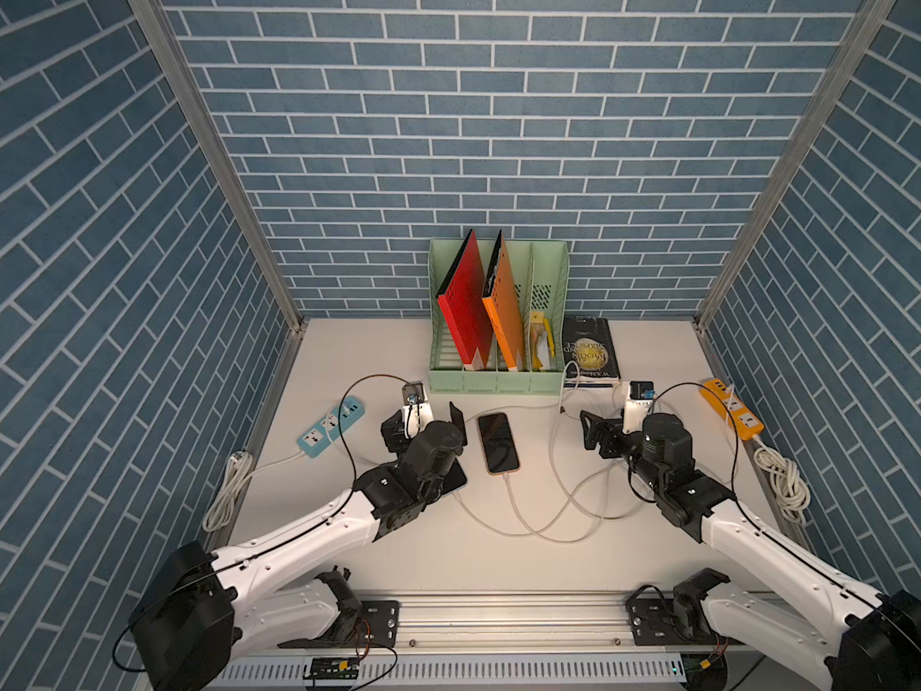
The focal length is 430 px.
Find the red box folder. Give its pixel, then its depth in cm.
(463, 302), 86.0 cm
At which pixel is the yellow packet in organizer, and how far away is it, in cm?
(542, 344), 111.8 cm
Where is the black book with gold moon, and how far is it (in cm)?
(587, 341), 114.8 cm
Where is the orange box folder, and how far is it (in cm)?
(500, 297), 87.4 cm
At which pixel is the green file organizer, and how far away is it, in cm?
(538, 270), 105.7 cm
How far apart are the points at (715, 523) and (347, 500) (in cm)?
47.7
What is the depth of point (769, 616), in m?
0.560
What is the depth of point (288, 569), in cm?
46.5
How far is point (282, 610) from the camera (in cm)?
54.5
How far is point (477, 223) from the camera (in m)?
1.026
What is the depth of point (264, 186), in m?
0.962
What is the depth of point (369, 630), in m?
0.738
